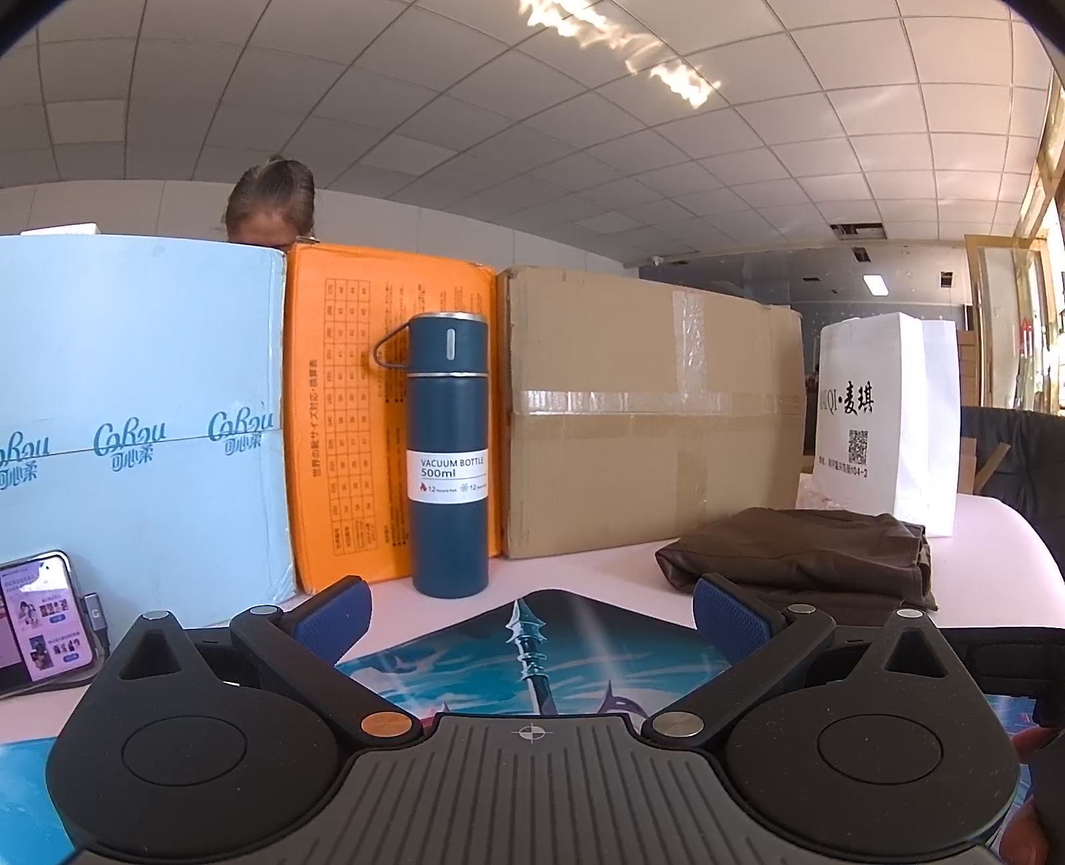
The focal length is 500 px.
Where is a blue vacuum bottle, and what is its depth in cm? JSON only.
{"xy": [449, 458], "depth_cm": 37.4}
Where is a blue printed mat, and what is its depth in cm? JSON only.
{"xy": [532, 659], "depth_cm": 29.2}
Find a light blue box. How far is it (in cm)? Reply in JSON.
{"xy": [139, 425], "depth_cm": 25.0}
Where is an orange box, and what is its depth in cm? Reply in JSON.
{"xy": [359, 412], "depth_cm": 39.3}
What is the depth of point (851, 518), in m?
0.445
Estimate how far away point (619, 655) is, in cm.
29.4
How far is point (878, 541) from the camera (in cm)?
34.4
